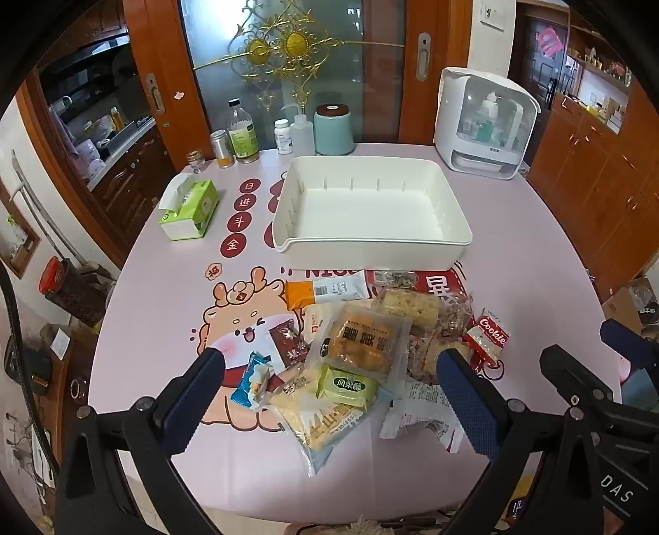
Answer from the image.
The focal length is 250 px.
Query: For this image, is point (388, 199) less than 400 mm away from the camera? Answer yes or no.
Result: No
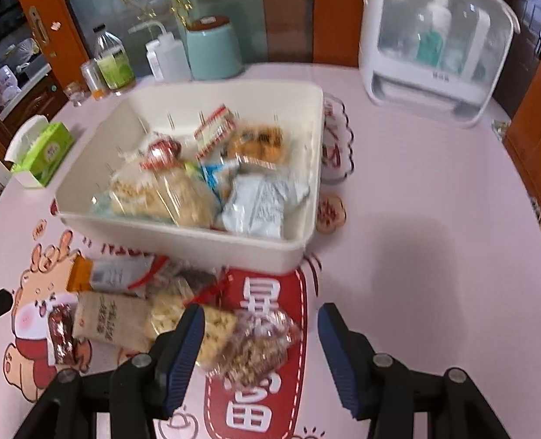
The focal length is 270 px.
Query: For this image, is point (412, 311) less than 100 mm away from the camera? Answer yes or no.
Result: No
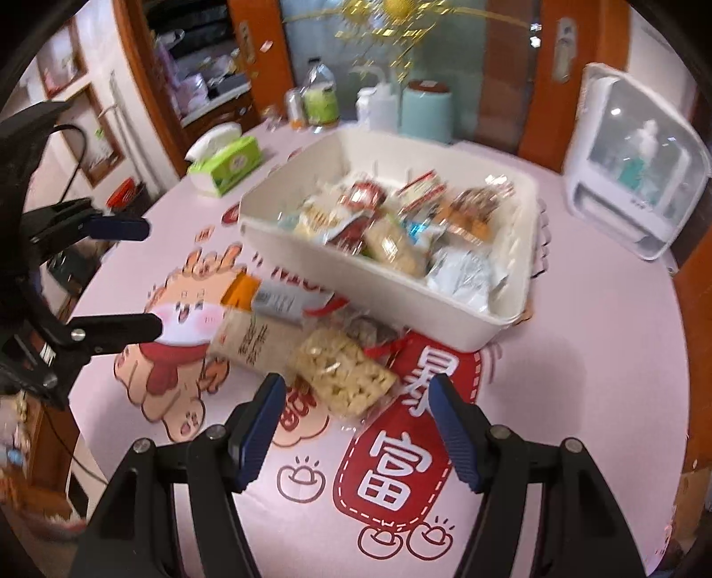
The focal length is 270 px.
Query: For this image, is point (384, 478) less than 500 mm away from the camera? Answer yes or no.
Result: Yes
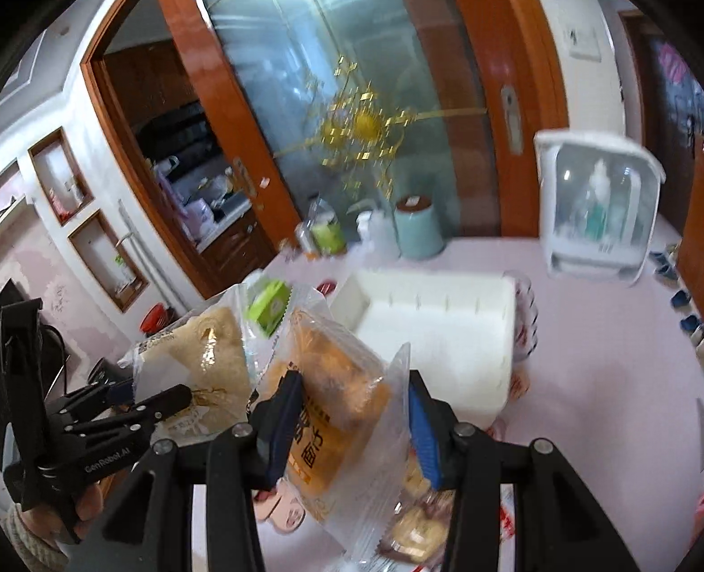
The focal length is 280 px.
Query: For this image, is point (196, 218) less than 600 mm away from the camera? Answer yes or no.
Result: No
